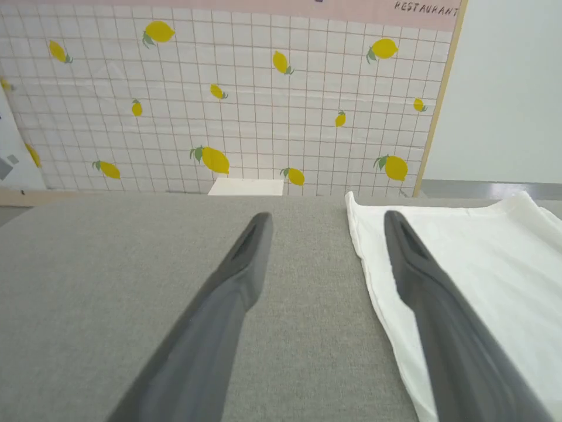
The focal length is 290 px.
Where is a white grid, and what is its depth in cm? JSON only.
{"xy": [270, 128], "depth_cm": 88.1}
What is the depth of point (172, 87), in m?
0.802
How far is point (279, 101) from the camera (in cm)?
84.1
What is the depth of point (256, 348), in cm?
22.8
